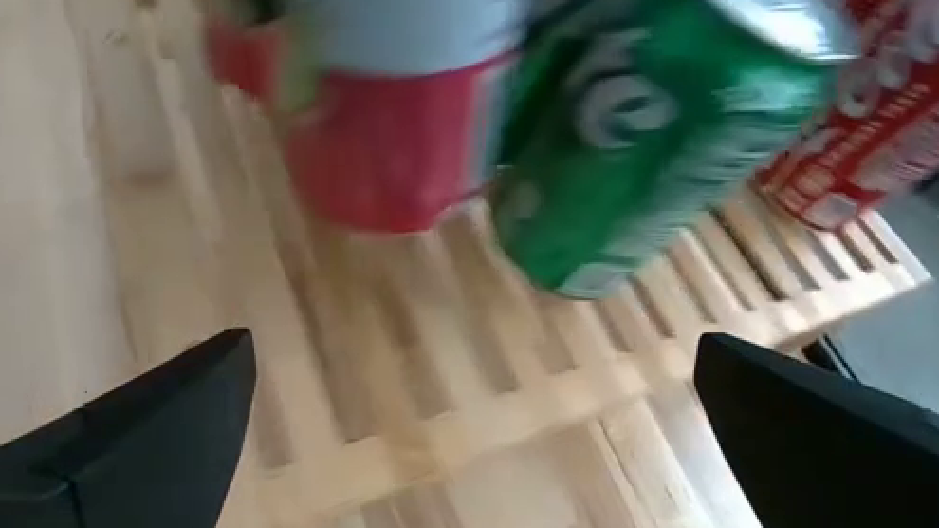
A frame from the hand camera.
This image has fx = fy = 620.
(1) Would a student be correct in claiming the camera is closer to the green can @ [693, 84] than to the red-and-silver can @ [934, 90]?
Solution: Yes.
(2) If I put my fingers on the right side of the green can @ [693, 84], from the camera's view, are they between the green can @ [693, 84] and the red-and-silver can @ [934, 90]?
Solution: Yes.
(3) From the camera's view, would pushing the red-and-silver can @ [934, 90] on its left side make it slide toward the green can @ [693, 84]?
Solution: No.
(4) Suppose we store range-from-camera for the green can @ [693, 84] and the red-and-silver can @ [934, 90]. Which gets the maximum of the two ranges, the green can @ [693, 84] or the red-and-silver can @ [934, 90]?
Solution: The red-and-silver can.
